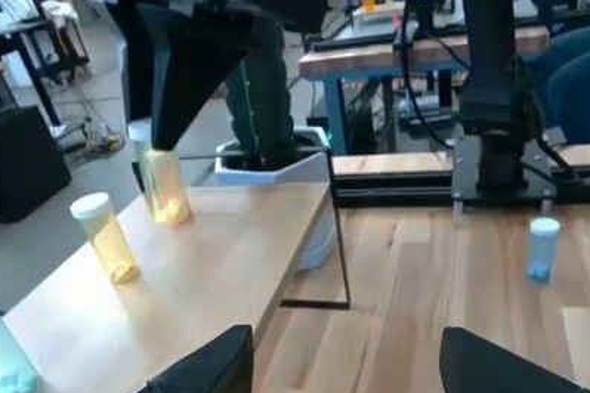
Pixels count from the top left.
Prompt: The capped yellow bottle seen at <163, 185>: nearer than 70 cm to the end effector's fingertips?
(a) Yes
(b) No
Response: (a) Yes

